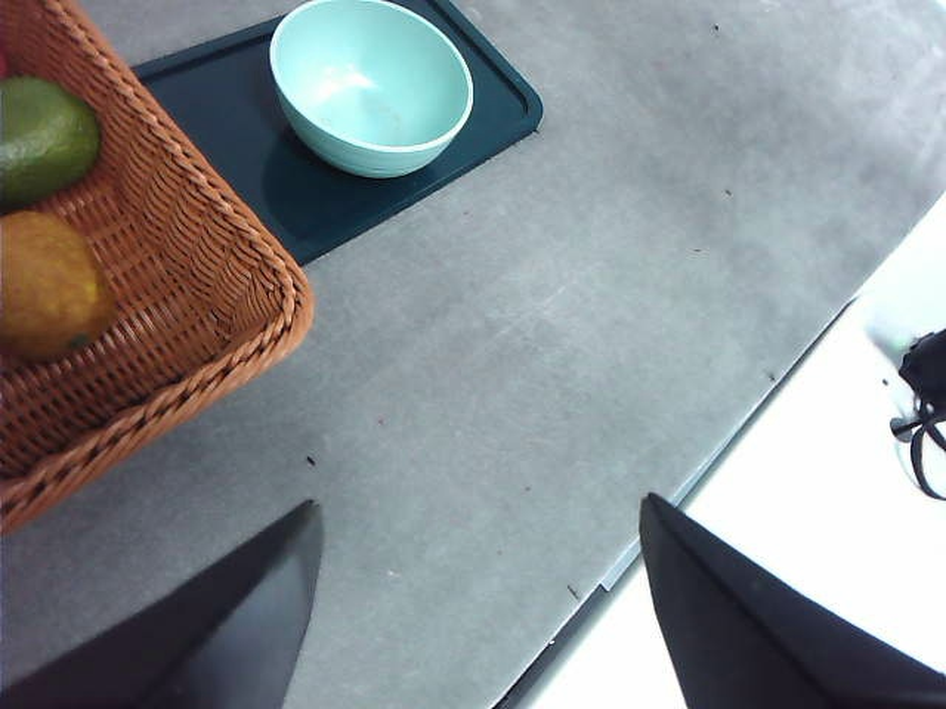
the green fruit distance along gripper axis (inches) = 9.2
the plate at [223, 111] distance along gripper axis (inches) = 13.7
the bowl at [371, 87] distance along gripper axis (inches) = 15.3
the golden fruit distance along gripper axis (inches) = 7.2
